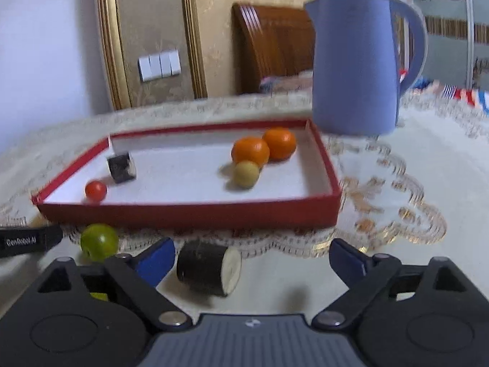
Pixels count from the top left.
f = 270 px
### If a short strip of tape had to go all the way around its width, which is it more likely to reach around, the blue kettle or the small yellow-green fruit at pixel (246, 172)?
the small yellow-green fruit

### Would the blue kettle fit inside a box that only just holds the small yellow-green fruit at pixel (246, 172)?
no

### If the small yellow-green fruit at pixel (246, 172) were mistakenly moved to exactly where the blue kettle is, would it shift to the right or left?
right

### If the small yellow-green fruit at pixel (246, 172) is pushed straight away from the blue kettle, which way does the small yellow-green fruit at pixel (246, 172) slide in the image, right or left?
left

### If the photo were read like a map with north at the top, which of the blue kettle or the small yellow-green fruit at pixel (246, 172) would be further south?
the small yellow-green fruit

